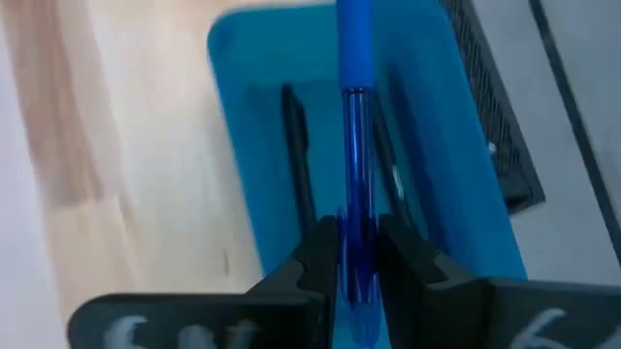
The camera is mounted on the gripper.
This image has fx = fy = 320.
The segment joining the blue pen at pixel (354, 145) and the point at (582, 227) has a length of 1.578 meters.
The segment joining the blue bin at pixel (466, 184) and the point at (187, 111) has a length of 0.169 meters.
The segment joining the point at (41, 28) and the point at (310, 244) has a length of 0.209 meters.
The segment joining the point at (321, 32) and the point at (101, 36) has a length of 0.132 meters.
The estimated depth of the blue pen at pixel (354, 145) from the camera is 0.096 meters.
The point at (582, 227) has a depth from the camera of 1.245 meters.
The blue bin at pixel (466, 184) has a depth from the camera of 0.177 meters.
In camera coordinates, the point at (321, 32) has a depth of 0.166 meters.
